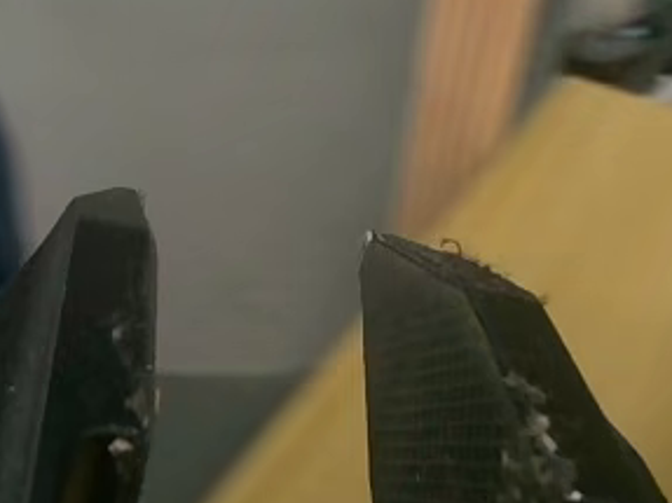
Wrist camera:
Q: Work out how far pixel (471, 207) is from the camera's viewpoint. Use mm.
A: ~484 millimeters
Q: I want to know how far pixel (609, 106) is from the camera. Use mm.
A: ~548 millimeters
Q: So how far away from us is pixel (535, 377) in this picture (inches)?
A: ~2.9 inches
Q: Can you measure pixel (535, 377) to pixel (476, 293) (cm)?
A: ~1.0 centimeters
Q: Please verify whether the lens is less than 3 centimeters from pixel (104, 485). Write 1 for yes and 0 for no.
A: 0
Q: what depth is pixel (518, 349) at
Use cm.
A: ~7.7 centimeters
